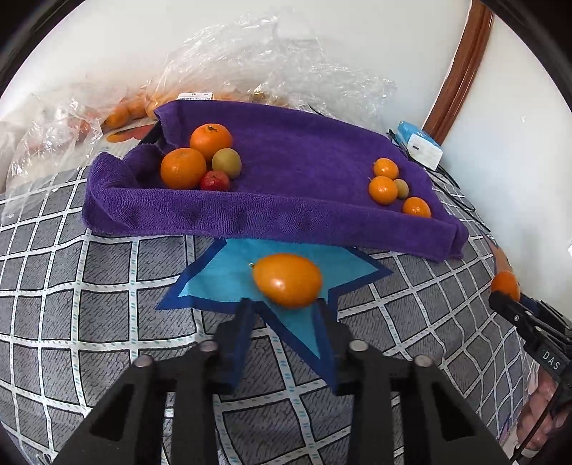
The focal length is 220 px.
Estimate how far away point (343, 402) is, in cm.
10.0
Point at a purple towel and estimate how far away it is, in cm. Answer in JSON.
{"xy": [304, 171], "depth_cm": 22.1}
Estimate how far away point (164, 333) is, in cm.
10.2
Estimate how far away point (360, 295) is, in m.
0.152
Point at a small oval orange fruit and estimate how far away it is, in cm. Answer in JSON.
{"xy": [286, 279], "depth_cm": 11.8}
